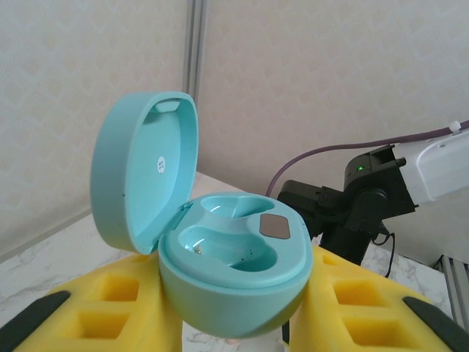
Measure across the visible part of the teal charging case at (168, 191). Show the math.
Physical size: about 6.8 cm
Opposite edges: (104, 121), (286, 320)
Size in pixels = sqrt((286 - 104)^2 + (320 - 121)^2) = 270 px
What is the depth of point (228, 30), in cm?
70.5
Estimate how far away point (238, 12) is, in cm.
67.8
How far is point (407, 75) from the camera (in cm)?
57.3
